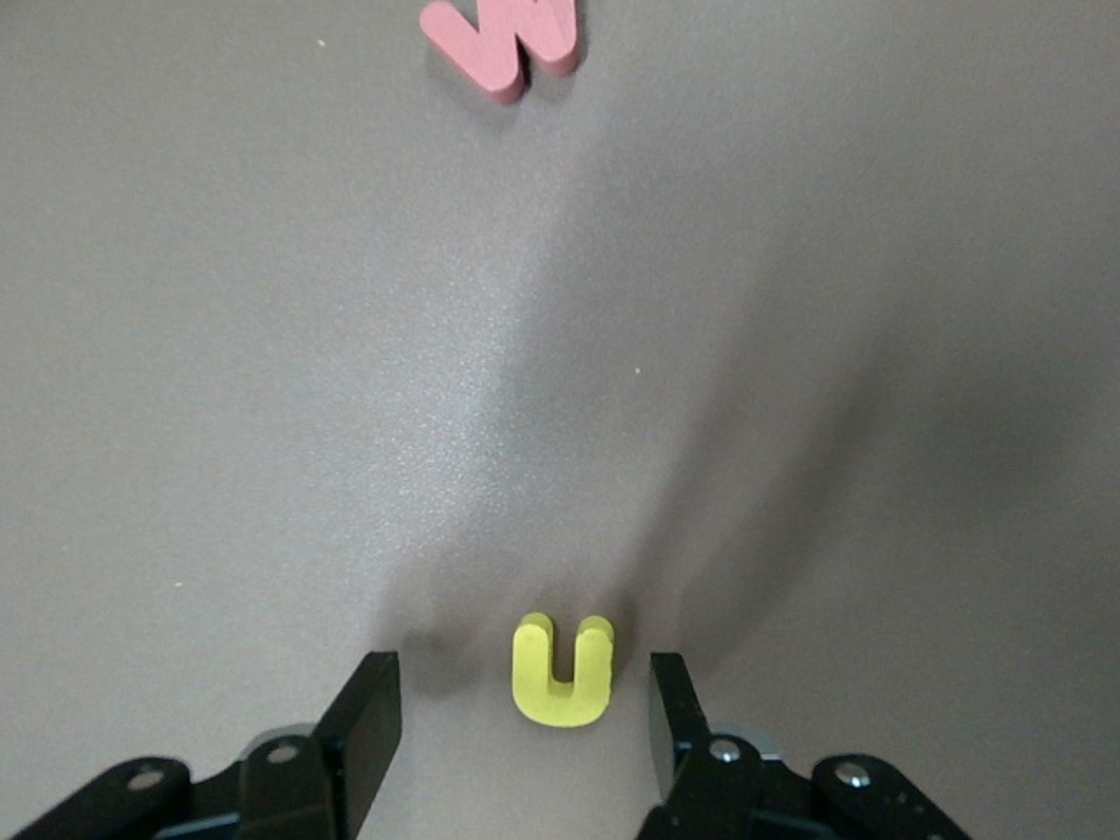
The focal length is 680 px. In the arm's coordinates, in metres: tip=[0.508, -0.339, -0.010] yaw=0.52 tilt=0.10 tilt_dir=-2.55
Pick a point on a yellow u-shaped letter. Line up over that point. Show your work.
Yellow u-shaped letter: at (546, 700)
Going straight down, the gripper lands at: (522, 684)
Error right in the picture ~ 0.006 m
Error up in the picture ~ -0.001 m
Picture right, in the arm's axes = (cos(yaw), sin(yaw)) = (cos(0.52), sin(0.52)) = (0.868, 0.497)
Picture up, in the arm's axes = (-sin(yaw), cos(yaw)) = (-0.497, 0.868)
Move = error right * picture right + error up * picture up = 0.006 * (0.868, 0.497) + (-0.001) * (-0.497, 0.868) = (0.006, 0.002) m
Target = tip + move = (0.508, -0.339) + (0.006, 0.002) = (0.514, -0.337) m
Distance to move = sqrt(0.006**2 + 0.002**2) = 0.006 m
Already lined up (within 0.02 m)? 0.006 < 0.02, so yes
